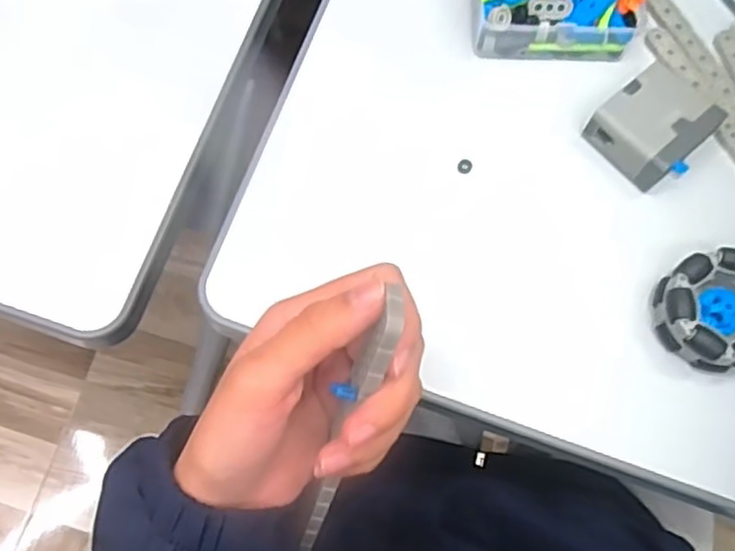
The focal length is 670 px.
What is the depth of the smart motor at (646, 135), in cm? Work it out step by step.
Opposite edges: (611, 165), (692, 85)
Actual span ≈ 6.5 cm
Span in pixels = √((692 - 611)² + (165 - 85)²) = 114 px
Depth = focal length × actual span / span in pixels = 670 × 6.5 / 114 = 38.2 cm
